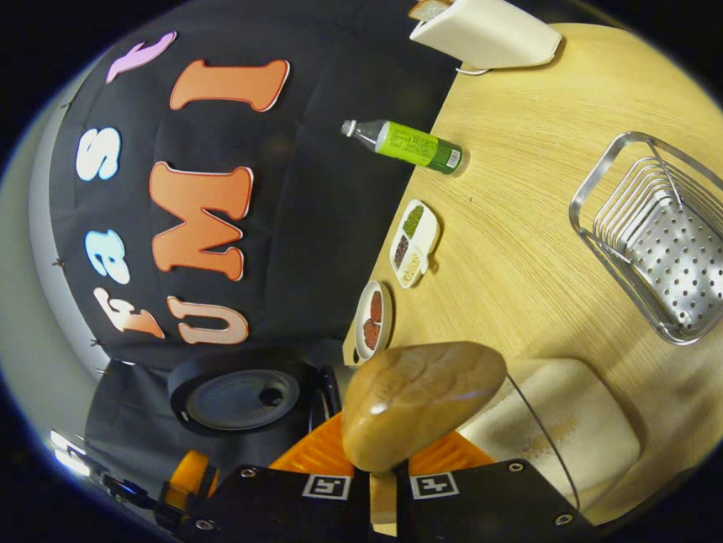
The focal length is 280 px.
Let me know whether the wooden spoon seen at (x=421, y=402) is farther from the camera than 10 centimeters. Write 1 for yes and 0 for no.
0
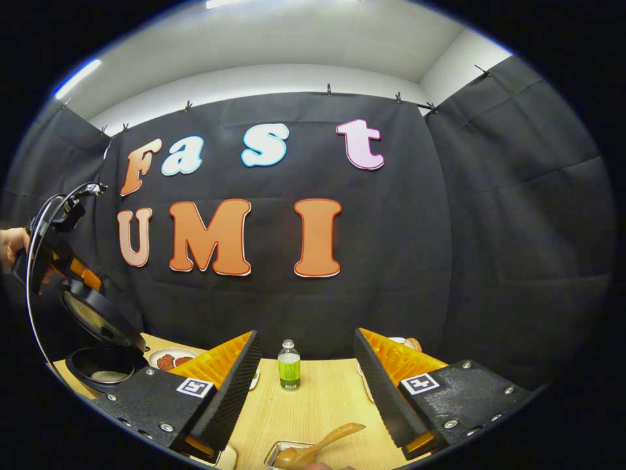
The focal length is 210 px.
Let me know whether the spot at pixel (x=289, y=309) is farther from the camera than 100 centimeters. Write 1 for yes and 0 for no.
0
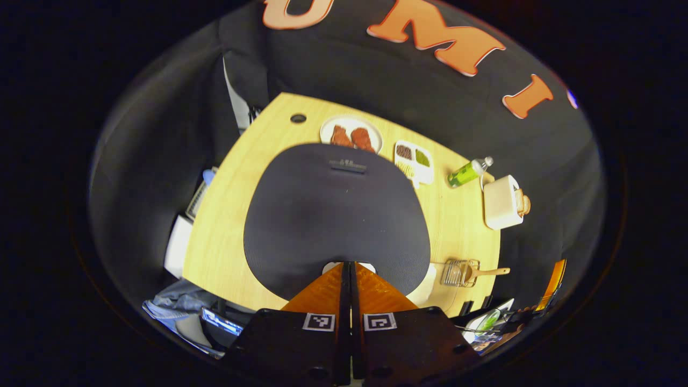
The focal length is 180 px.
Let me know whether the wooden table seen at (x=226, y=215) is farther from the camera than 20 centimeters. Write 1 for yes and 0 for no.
1
